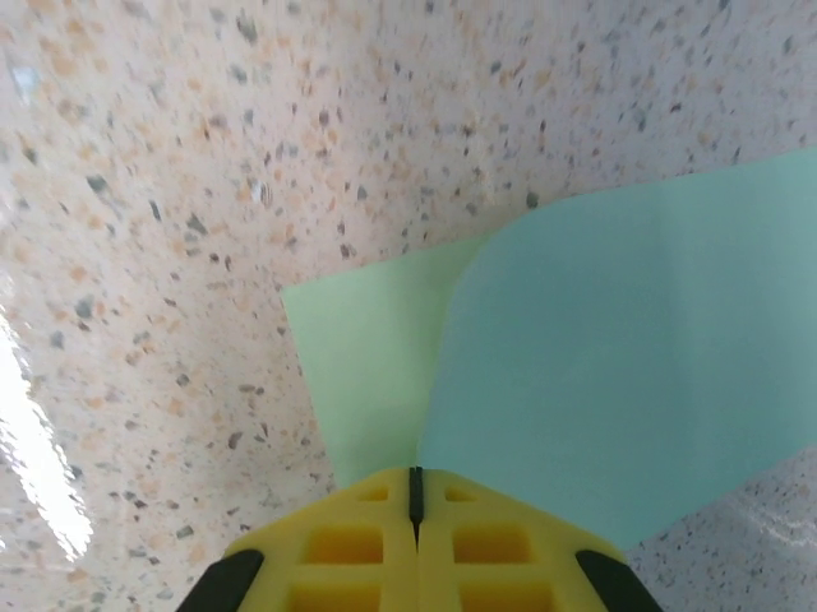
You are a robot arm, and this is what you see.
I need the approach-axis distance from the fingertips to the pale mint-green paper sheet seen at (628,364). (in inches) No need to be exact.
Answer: 2
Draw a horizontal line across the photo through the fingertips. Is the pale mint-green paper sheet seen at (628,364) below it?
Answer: no
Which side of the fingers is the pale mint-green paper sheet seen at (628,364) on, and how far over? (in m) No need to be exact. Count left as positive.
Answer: -0.06
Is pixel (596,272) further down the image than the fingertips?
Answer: no
